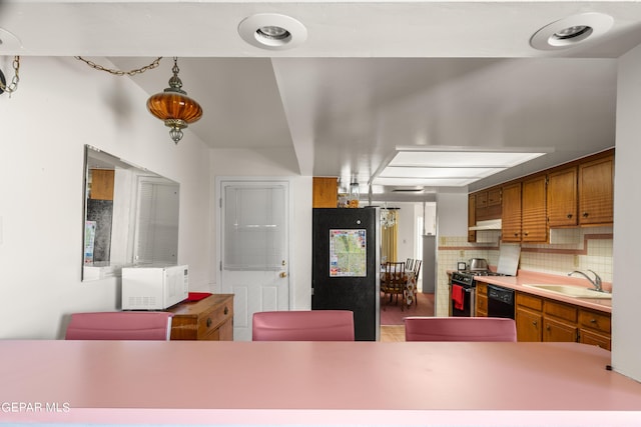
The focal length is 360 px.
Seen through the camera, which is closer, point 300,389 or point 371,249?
point 300,389

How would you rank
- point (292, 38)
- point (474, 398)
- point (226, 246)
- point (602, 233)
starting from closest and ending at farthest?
point (474, 398) < point (292, 38) < point (602, 233) < point (226, 246)

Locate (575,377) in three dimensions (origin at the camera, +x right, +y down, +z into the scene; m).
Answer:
(0.68, 0.44, 0.97)

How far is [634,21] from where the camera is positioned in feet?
2.89

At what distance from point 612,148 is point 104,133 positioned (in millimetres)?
3585

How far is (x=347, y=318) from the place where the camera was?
1.63m

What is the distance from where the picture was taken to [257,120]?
3.29 meters

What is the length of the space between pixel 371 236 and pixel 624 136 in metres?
2.94

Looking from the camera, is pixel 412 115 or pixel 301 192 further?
pixel 301 192

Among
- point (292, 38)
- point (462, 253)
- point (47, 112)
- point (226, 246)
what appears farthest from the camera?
point (462, 253)

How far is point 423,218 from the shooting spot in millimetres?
9523

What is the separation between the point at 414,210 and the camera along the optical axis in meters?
10.2

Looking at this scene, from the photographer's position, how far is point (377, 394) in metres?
0.83

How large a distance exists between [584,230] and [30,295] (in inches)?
167

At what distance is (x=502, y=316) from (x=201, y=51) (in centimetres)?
390

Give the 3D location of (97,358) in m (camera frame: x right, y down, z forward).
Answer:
(-0.65, 0.42, 1.07)

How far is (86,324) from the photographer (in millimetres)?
1549

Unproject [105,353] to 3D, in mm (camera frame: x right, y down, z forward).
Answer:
(-655, 427, 1111)

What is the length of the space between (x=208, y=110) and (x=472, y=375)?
9.11ft

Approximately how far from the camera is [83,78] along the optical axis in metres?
1.94

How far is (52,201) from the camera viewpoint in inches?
67.0

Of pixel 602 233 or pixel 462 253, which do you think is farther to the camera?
pixel 462 253

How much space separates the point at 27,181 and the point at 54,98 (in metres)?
0.44
